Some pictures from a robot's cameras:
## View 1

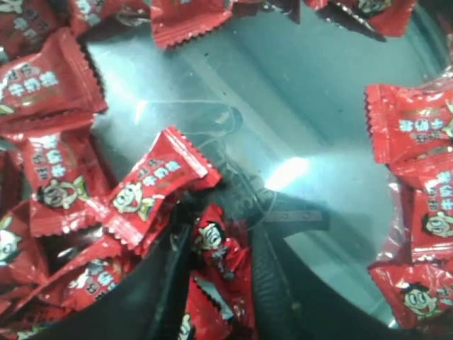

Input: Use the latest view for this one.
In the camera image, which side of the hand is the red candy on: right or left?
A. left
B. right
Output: B.
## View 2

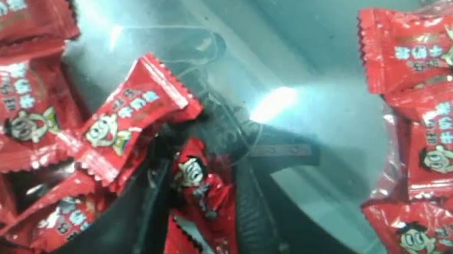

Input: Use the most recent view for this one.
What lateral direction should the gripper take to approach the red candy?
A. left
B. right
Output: B.
